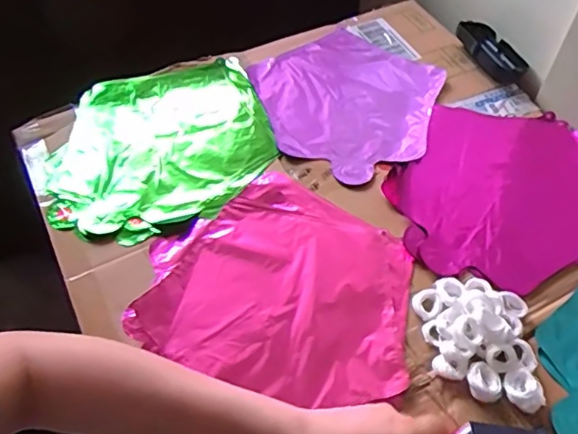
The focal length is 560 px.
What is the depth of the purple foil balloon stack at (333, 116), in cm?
66.9
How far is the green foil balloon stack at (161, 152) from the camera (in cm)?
61.2
